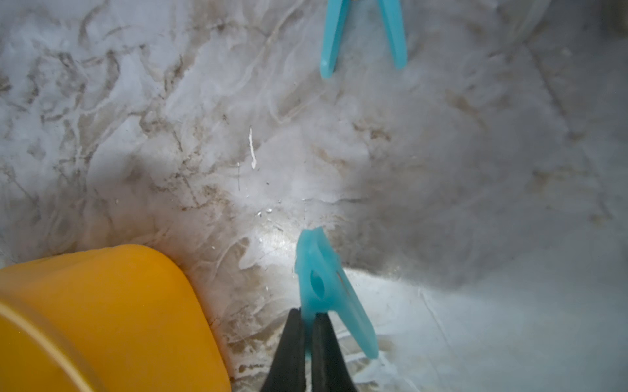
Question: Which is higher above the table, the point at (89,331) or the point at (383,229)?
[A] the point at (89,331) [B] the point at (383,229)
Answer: A

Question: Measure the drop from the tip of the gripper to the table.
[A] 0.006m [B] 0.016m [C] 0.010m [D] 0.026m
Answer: D

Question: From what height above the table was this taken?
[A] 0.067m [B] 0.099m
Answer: B

